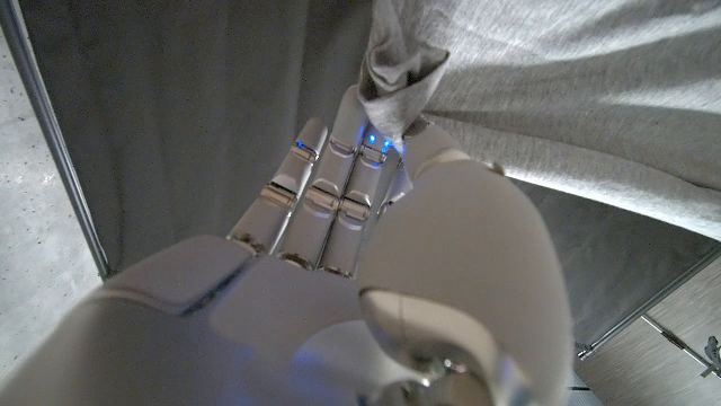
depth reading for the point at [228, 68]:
38.7 cm.
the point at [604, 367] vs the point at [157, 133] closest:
The point at [157, 133].
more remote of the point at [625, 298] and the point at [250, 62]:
The point at [625, 298].
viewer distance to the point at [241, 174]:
48.0 cm.
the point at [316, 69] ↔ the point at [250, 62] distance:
10.0 cm.
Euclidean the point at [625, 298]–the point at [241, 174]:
115.6 cm.
